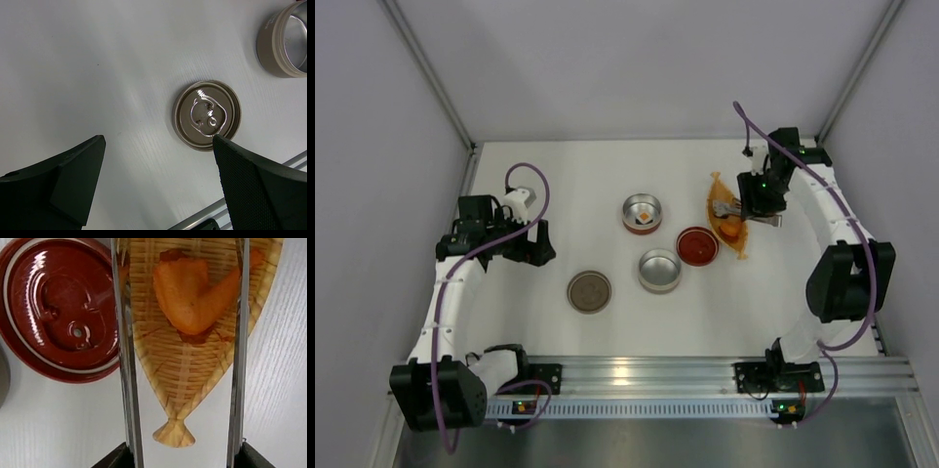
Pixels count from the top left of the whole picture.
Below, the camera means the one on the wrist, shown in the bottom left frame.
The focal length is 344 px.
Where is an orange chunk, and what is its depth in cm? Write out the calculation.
Pixel: (188, 293)
Endpoints: (153, 283), (229, 306)
Size in pixels = √((229 - 153)² + (306 - 283)²) = 79 px
Real size ≈ 5.2 cm
Depth = focal length · real size / size in pixels = 344 · 5.2 / 79 = 22.6 cm
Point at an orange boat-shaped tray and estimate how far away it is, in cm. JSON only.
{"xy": [193, 372], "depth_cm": 25.6}
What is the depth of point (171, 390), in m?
0.253
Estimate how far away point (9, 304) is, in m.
0.271
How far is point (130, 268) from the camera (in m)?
0.230
